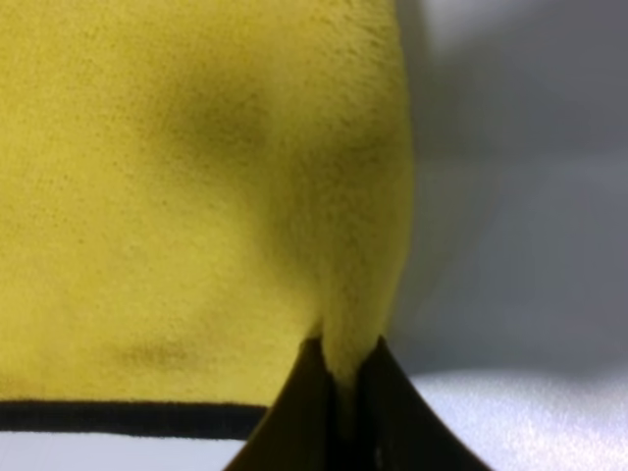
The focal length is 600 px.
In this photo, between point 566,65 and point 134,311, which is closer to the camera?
point 566,65

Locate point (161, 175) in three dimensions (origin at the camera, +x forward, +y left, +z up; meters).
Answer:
(0.112, 0.028, 0.011)

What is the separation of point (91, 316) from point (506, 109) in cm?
9.2

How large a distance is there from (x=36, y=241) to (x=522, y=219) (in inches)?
3.74

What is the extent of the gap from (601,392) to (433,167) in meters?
0.054

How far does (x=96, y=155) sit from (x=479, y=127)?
7.1 centimetres

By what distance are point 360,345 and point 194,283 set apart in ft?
0.124

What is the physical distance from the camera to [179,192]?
0.371ft

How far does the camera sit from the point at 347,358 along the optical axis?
9.8 cm

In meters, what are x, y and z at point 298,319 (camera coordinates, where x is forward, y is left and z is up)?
(0.116, 0.003, -0.017)

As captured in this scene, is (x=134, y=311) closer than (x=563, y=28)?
No

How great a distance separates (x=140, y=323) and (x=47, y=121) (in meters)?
0.044

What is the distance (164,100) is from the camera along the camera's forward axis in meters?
0.107

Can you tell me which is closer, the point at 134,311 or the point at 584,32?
the point at 584,32

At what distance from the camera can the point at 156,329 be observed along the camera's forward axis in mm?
125

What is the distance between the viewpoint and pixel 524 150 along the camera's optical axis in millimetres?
107

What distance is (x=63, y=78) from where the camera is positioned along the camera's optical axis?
4.26 inches

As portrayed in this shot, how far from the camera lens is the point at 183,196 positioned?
0.113 meters

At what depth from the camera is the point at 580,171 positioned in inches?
4.10

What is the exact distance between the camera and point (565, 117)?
10.2cm

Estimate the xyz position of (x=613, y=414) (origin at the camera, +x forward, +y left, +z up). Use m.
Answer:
(0.115, -0.058, -0.035)
